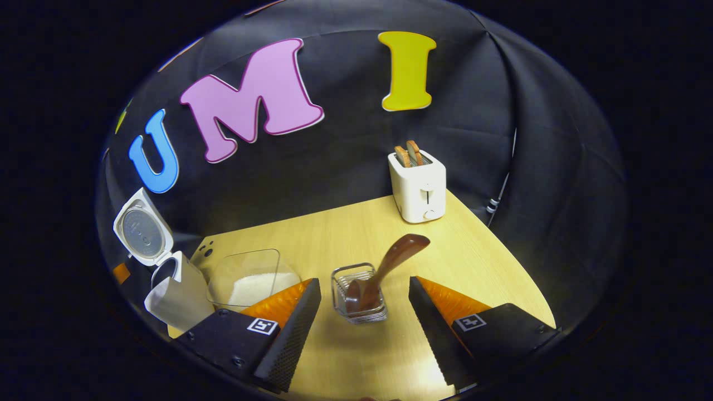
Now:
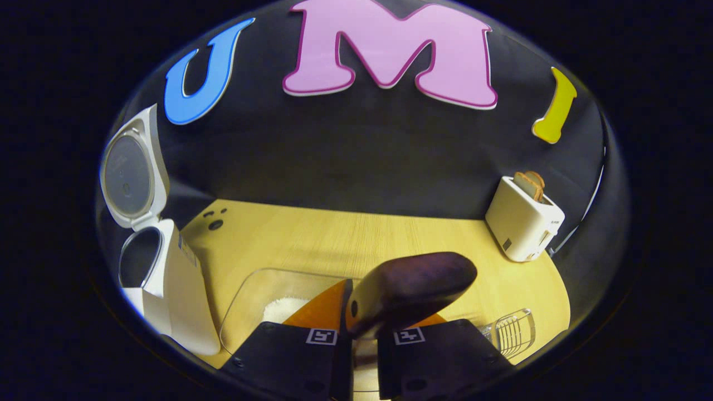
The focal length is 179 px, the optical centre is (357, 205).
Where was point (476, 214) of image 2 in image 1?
[384, 191]
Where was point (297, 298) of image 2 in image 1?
[252, 275]
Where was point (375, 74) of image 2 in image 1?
[243, 137]
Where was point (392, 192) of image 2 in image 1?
[302, 197]
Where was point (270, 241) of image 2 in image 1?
[241, 252]
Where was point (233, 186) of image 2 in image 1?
[210, 224]
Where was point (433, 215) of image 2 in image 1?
[344, 204]
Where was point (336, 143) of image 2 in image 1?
[249, 180]
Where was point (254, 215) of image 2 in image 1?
[230, 239]
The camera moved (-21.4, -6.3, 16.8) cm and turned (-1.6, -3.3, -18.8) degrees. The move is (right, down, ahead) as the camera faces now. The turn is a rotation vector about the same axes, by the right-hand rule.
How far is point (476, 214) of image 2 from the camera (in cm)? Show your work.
In image 1: (384, 191)
Lens distortion: too large to triangulate
Depth ~ 45.9 cm
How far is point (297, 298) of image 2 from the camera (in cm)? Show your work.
In image 1: (252, 275)
Lens distortion: too large to triangulate
Depth ~ 23.7 cm
